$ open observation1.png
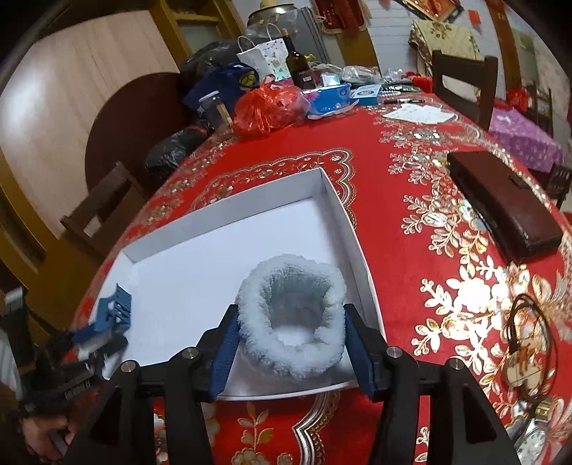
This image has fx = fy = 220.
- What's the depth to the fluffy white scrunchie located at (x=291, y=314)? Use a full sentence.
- The distance between the camera and the fluffy white scrunchie located at (x=291, y=314) comes out to 6.2 inches.
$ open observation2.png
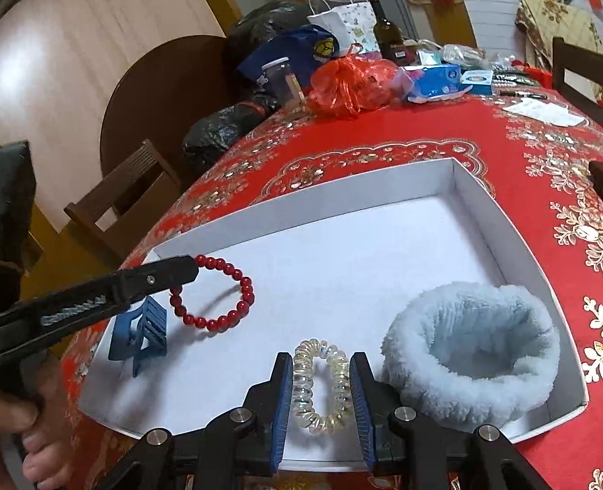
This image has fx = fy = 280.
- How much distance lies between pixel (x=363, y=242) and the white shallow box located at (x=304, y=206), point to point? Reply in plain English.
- Straight-line distance, pixel (x=363, y=242) to the white shallow box located at (x=304, y=206): 2.8 inches.
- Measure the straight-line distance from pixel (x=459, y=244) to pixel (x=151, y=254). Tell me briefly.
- Going straight from pixel (x=459, y=244) to pixel (x=151, y=254) covers 12.5 inches.
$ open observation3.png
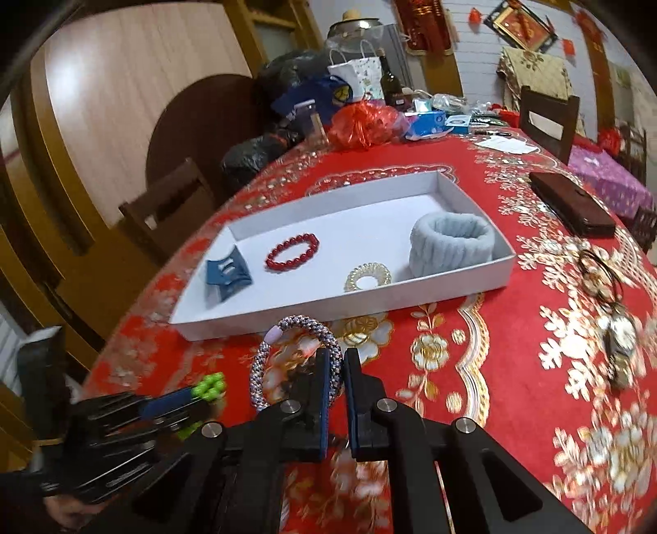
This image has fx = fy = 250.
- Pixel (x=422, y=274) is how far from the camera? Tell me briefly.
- Along the camera's viewing axis, pixel (x=422, y=274) is 8.0 inches out.
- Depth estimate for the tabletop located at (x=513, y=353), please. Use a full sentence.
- The camera is separated from the tabletop located at (x=513, y=353) by 5.6 inches.
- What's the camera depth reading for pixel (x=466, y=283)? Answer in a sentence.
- The distance between the camera and pixel (x=466, y=283) comes out to 7.1 inches.
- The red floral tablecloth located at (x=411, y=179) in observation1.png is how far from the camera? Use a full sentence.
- Along the camera's viewing axis, the red floral tablecloth located at (x=411, y=179) in observation1.png is 8.6 inches out.
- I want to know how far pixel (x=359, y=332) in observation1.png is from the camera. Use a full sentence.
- Along the camera's viewing axis, pixel (x=359, y=332) in observation1.png is 3.6 inches out.
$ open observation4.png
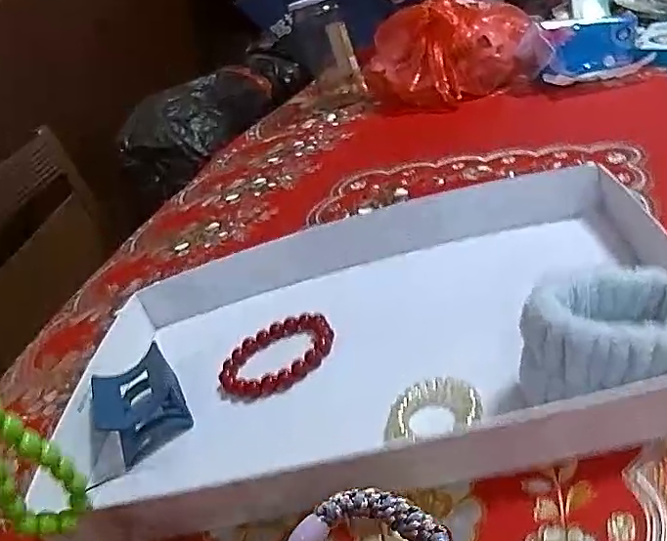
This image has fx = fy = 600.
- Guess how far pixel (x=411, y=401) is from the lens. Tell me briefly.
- The scene depth at pixel (x=411, y=401) is 10.4 inches.
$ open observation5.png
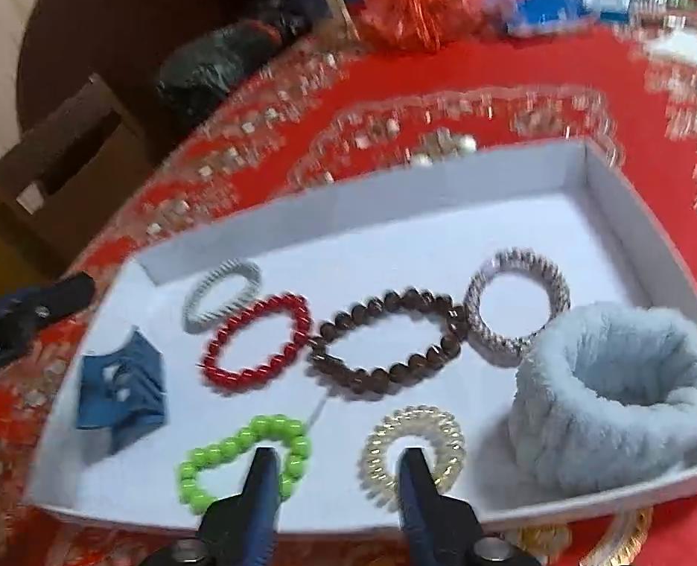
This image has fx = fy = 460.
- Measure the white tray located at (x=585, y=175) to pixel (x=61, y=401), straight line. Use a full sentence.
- Going straight from the white tray located at (x=585, y=175) to pixel (x=61, y=401) covers 14.1 inches.
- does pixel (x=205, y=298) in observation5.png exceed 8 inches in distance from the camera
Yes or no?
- Yes
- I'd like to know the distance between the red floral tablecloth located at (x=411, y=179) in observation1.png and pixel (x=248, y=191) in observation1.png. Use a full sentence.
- Measured point to point, the red floral tablecloth located at (x=411, y=179) in observation1.png and pixel (x=248, y=191) in observation1.png are 7.5 inches apart.
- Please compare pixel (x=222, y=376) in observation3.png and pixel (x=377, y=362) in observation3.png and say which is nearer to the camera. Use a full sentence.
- Comparing pixel (x=222, y=376) in observation3.png and pixel (x=377, y=362) in observation3.png, the smaller distance from the camera belongs to pixel (x=377, y=362) in observation3.png.
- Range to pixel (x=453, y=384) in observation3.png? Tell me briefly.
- Pixel (x=453, y=384) in observation3.png is at a depth of 5.8 inches.
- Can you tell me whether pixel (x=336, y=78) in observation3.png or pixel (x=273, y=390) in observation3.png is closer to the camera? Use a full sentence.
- In the comparison between pixel (x=336, y=78) in observation3.png and pixel (x=273, y=390) in observation3.png, the closer to the camera is pixel (x=273, y=390) in observation3.png.
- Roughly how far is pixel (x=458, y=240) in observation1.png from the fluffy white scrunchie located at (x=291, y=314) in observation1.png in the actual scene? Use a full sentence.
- The 3D distance between pixel (x=458, y=240) in observation1.png and the fluffy white scrunchie located at (x=291, y=314) in observation1.png comes to 6.1 inches.
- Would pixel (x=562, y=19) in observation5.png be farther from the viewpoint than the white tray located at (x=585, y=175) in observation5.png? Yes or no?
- Yes
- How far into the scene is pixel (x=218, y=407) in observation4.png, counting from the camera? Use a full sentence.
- The distance between the lens and pixel (x=218, y=407) in observation4.png is 12.7 inches.
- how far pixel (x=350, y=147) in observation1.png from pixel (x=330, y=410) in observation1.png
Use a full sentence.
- Measured in 3D, the distance from pixel (x=350, y=147) in observation1.png to pixel (x=330, y=410) in observation1.png is 13.6 inches.
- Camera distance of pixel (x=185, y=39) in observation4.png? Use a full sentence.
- The z-distance from the camera to pixel (x=185, y=39) in observation4.png is 56.5 inches.
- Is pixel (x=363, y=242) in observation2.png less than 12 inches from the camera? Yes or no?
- Yes
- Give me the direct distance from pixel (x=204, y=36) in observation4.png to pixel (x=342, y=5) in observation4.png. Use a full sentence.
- In the real scene, pixel (x=204, y=36) in observation4.png and pixel (x=342, y=5) in observation4.png are separated by 28.8 inches, point to point.
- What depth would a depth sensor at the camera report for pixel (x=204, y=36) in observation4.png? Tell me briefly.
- Pixel (x=204, y=36) in observation4.png is at a depth of 58.5 inches.
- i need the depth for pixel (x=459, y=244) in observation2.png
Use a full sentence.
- Seen from the camera, pixel (x=459, y=244) in observation2.png lies at a depth of 6.8 inches.
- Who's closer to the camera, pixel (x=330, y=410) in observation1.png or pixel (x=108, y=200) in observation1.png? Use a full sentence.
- Of pixel (x=330, y=410) in observation1.png and pixel (x=108, y=200) in observation1.png, the shallower in depth is pixel (x=330, y=410) in observation1.png.
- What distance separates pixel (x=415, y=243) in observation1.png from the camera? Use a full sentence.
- Pixel (x=415, y=243) in observation1.png has a depth from the camera of 6.4 inches.
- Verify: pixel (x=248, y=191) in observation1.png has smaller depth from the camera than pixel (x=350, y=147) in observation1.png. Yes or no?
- Yes
